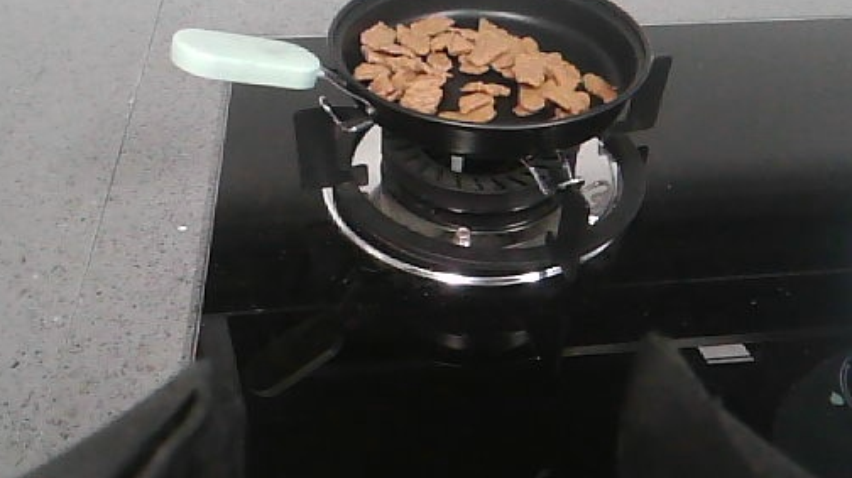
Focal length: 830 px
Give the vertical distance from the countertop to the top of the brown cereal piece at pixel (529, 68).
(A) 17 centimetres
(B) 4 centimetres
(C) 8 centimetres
(C) 8 centimetres
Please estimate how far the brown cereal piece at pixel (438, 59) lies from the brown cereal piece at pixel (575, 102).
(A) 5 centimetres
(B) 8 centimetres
(B) 8 centimetres
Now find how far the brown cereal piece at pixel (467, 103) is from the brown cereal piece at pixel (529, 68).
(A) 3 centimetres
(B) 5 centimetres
(B) 5 centimetres
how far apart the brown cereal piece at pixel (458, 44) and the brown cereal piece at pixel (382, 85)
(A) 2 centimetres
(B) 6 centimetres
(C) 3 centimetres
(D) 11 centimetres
(B) 6 centimetres
